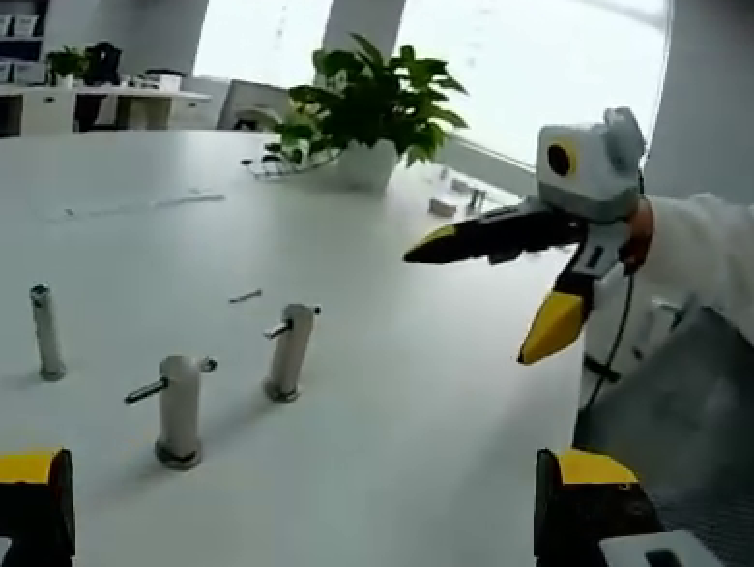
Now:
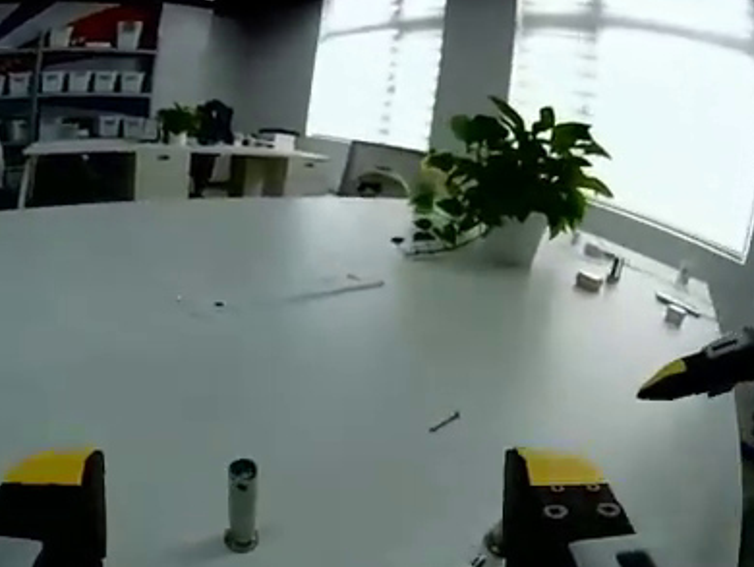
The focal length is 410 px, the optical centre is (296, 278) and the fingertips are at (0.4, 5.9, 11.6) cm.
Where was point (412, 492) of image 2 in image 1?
[204, 345]
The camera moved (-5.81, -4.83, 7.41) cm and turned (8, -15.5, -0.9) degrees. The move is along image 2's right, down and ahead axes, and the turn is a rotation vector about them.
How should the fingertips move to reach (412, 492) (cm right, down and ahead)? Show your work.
Same point in image 1: (204, 345)
Lens distortion: too large to triangulate
Depth ~ 23.6 cm
Right of the camera ~ 7.6 cm
Down from the camera ~ 14.1 cm
Offset = (right, down, depth) - fingertips = (7.6, 14.1, 23.6) - (0.4, 5.9, 11.6) = (7.2, 8.2, 12.0) cm
Would the fingertips close on that exact spot? no
